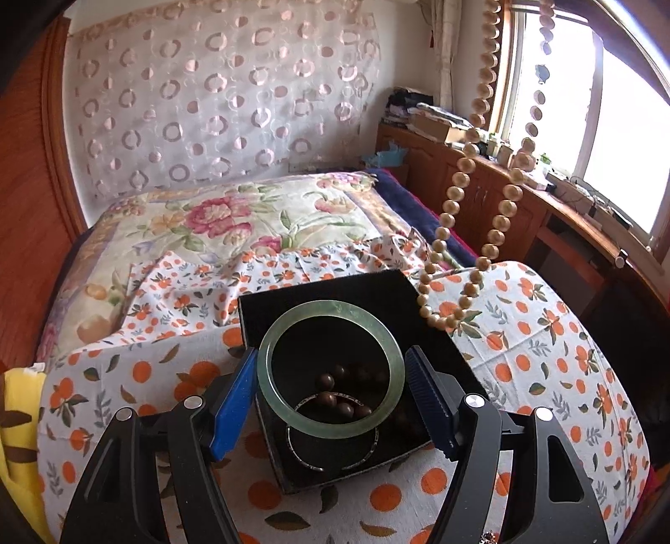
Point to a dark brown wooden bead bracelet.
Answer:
[326, 399]

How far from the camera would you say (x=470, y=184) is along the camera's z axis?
126.8 centimetres

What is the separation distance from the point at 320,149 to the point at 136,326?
182.0 cm

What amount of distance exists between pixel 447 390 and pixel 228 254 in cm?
74.7

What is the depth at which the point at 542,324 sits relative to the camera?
247mm

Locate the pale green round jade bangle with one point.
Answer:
(331,368)

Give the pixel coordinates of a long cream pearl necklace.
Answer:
(447, 220)

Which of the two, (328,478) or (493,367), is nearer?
(328,478)

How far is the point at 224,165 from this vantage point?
5.319 feet

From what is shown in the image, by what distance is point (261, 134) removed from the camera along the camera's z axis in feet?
5.20

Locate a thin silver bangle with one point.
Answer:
[331,443]

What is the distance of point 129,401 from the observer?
145 millimetres

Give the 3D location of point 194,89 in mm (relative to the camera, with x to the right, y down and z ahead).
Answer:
(-923, -1293, 1142)

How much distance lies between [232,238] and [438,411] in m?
0.82

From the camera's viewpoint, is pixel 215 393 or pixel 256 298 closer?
pixel 215 393

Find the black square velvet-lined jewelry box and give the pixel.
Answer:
[391, 300]

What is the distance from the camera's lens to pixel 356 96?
1.59m

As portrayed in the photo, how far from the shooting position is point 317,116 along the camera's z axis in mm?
1620

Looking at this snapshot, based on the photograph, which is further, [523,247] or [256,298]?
[523,247]

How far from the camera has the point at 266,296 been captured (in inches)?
6.74

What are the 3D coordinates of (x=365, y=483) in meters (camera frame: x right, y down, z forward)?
(0.021, 0.131, 0.132)

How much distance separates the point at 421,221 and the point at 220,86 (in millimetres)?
1558
